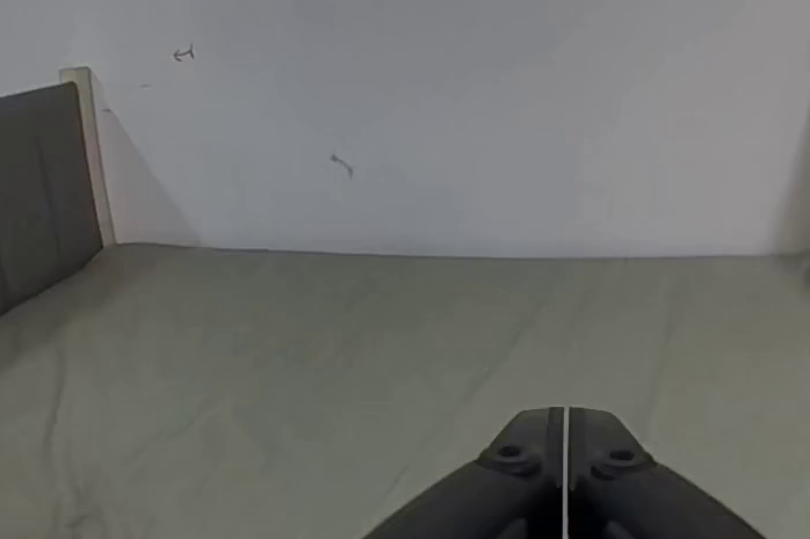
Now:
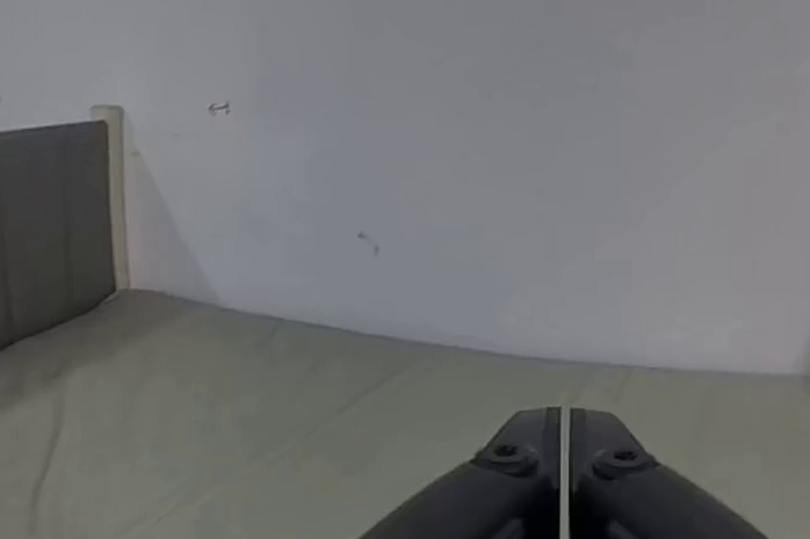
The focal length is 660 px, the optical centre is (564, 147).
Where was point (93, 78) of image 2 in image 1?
[56, 41]
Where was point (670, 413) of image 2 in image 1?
[646, 295]
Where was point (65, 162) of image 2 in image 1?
[40, 129]
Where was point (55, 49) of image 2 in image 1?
[17, 21]
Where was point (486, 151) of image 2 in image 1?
[446, 62]
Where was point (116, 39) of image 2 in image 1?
[77, 2]
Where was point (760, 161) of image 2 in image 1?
[712, 48]
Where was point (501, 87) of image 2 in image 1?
out of view
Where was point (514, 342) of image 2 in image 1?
[491, 246]
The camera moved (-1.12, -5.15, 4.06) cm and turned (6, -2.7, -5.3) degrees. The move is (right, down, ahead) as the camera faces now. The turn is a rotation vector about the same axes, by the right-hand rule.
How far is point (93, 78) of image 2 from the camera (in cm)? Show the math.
Match in image 1: (56, 41)
Lens distortion: too large to triangulate
Estimated depth ≈ 120.6 cm
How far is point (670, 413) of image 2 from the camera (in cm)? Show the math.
Match in image 1: (646, 295)
Lens distortion: too large to triangulate
Estimated depth ≈ 94.8 cm
